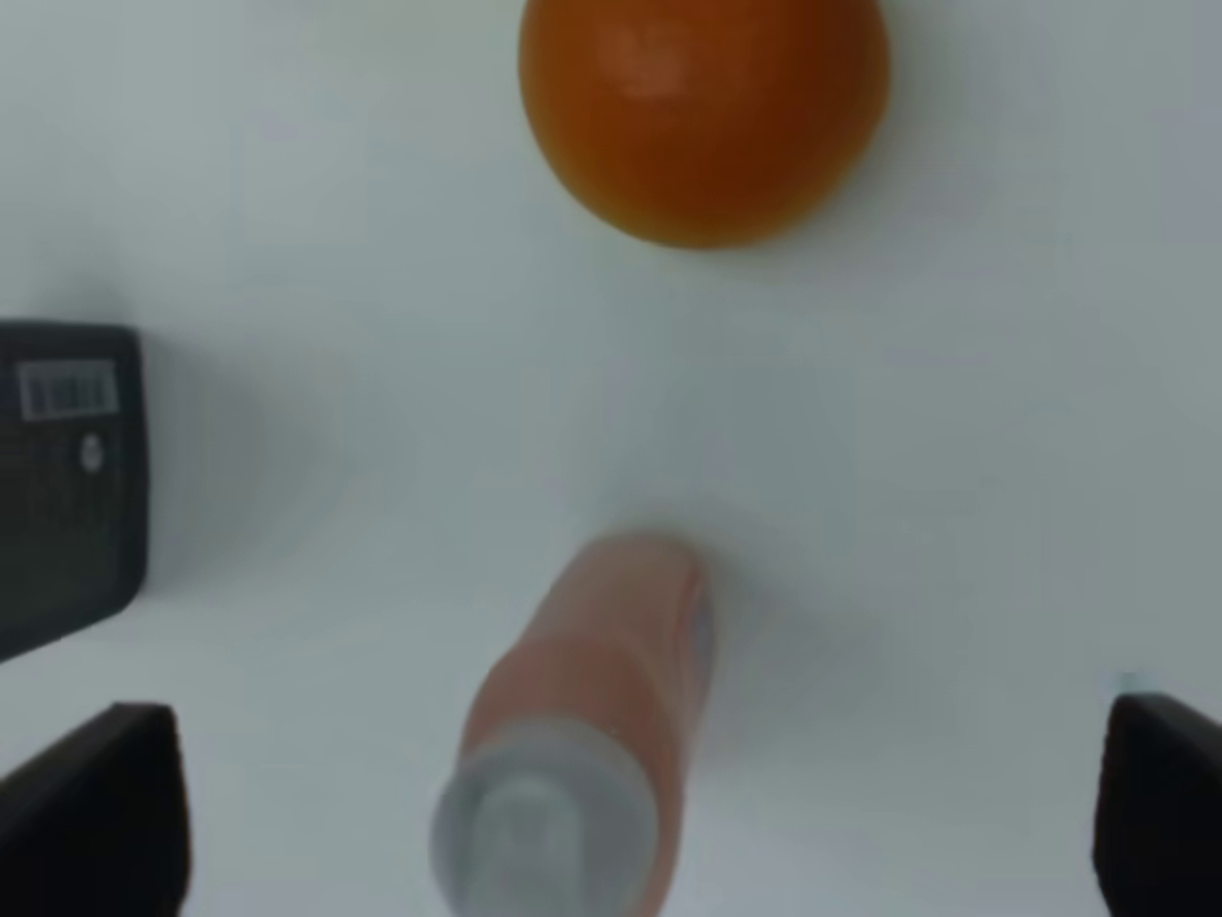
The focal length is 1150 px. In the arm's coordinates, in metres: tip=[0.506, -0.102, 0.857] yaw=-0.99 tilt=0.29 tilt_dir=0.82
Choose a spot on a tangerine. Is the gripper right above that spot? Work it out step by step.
Tangerine: at (697, 123)
Where the gripper would land: (671, 573)
Offset right in the picture ≈ 0.004 m
Offset up in the picture ≈ 0.079 m
Picture right, in the arm's axes = (cos(yaw), sin(yaw)) = (cos(-0.99), sin(-0.99)) = (0.549, -0.836)
Picture up, in the arm's axes = (-sin(yaw), cos(yaw)) = (0.836, 0.549)
Move = offset right × picture right + offset up × picture up = 0.004 × (0.549, -0.836) + 0.079 × (0.836, 0.549) = (0.068, 0.040) m
Goal = tip + move = (0.506, -0.102) + (0.068, 0.040) = (0.574, -0.062) m
Distance to move = √(0.068² + 0.040²) = 0.079 m
Lined up (within 0.02 m)? 0.079 ≥ 0.02, so no
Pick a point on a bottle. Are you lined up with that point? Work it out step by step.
Bottle: at (558, 816)
Where the gripper would land: (671, 573)
Offset right in the picture ≈ -0.013 m
Offset up in the picture ≈ -0.014 m
Picture right, in the arm's axes = (cos(yaw), sin(yaw)) = (cos(-0.99), sin(-0.99)) = (0.549, -0.836)
Picture up, in the arm's axes = (-sin(yaw), cos(yaw)) = (0.836, 0.549)
Move = offset right × picture right + offset up × picture up = -0.013 × (0.549, -0.836) + (-0.014) × (0.836, 0.549) = (-0.019, 0.003) m
Goal = tip + move = (0.506, -0.102) + (-0.019, 0.003) = (0.487, -0.099) m
Distance to move = √((-0.019)² + 0.003²) = 0.019 m
Lined up (within 0.02 m)? 0.019 < 0.02, so yes
